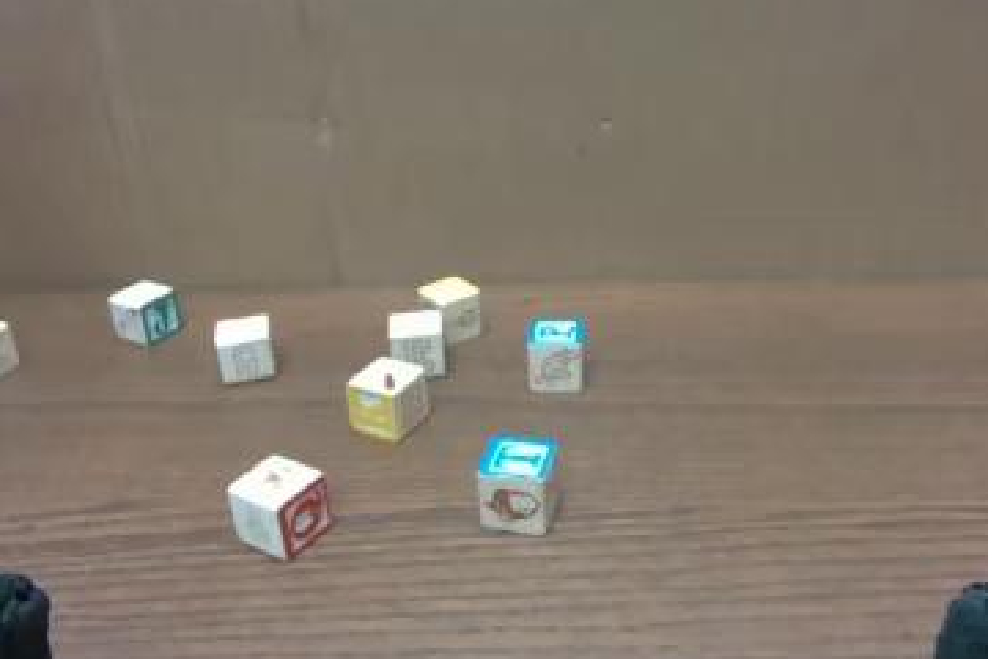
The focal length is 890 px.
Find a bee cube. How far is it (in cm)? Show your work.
Location: (514, 473)
Edges: (517, 437), (517, 531)
Apparent size = 531 - 437 = 94 px
Physical size ~ 4.1 cm
Distance from the camera = focal length * physical size / apparent size = 890 * 4.1 / 94 = 38.8 cm
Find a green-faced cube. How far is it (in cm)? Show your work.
Location: (144, 306)
Edges: (113, 326), (176, 300)
Apparent size = sqrt((176 - 113)**2 + (326 - 300)**2) = 68 px
Physical size ~ 4.3 cm
Distance from the camera = focal length * physical size / apparent size = 890 * 4.3 / 68 = 56.3 cm
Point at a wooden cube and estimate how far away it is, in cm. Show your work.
Location: (278, 498)
Edges: (240, 537), (323, 475)
Apparent size = sqrt((323 - 240)**2 + (537 - 475)**2) = 104 px
Physical size ~ 4.7 cm
Distance from the camera = focal length * physical size / apparent size = 890 * 4.7 / 104 = 40.2 cm
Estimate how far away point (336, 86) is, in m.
0.596
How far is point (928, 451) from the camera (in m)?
0.431
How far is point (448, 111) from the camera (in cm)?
59.8
